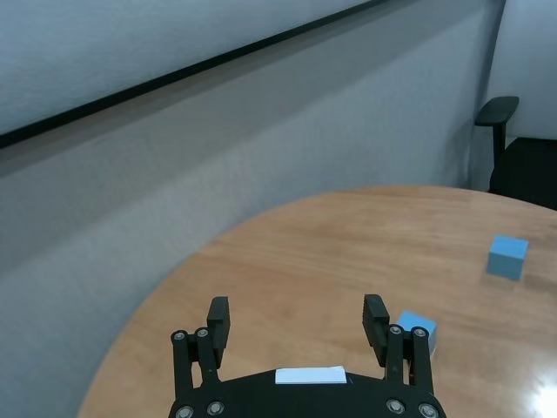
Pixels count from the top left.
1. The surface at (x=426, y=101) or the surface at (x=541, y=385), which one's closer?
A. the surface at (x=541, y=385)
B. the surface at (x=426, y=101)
A.
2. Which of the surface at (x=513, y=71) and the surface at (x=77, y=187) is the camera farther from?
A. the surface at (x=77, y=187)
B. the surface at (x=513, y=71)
B.
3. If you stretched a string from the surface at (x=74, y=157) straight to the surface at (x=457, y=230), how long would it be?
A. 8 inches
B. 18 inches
B.
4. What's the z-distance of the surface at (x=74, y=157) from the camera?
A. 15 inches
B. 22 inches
A.
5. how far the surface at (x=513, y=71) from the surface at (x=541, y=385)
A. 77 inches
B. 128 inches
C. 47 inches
C.
